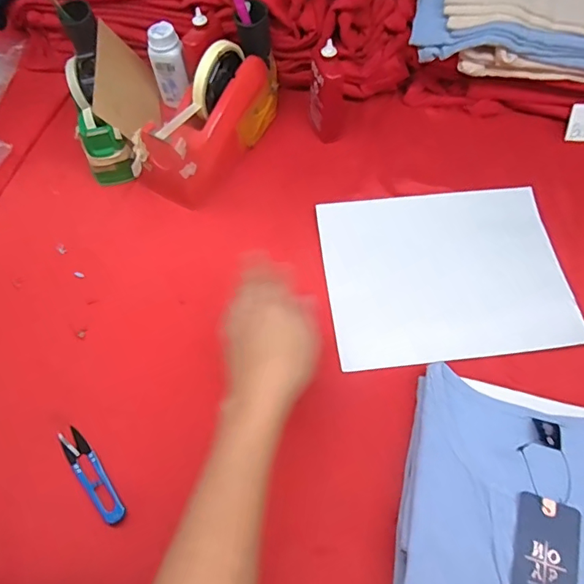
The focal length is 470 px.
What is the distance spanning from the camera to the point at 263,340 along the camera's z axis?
389mm

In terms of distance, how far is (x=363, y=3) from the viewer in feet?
1.801

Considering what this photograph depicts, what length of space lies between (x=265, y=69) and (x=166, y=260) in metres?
0.259

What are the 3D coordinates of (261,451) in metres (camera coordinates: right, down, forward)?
(-0.023, 0.118, 0.339)

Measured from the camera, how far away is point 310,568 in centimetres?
39.2

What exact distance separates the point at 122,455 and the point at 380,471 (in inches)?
9.65

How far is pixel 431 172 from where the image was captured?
0.592 m

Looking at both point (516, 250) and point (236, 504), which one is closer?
point (236, 504)

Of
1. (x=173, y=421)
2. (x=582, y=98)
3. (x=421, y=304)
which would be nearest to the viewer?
(x=173, y=421)

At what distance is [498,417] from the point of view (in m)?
0.430

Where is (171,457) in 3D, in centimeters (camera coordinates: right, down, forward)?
(-11.7, 16.1, 44.1)

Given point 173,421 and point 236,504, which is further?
point 173,421

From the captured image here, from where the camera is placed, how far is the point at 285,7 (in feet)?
1.846

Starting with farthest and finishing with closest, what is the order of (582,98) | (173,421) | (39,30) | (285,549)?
(39,30), (582,98), (173,421), (285,549)

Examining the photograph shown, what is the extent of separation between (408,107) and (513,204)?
7.43 inches

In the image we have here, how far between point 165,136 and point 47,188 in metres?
0.190

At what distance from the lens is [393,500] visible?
42.3 centimetres

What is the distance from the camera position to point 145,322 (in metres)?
0.501

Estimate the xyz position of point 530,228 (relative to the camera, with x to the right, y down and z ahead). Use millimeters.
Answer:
(269, -70, 549)

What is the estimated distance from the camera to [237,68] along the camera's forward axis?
1.824 feet

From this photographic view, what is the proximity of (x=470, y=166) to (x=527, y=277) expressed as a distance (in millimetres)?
155

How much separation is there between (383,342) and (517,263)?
0.581ft

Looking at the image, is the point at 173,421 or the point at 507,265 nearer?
the point at 173,421
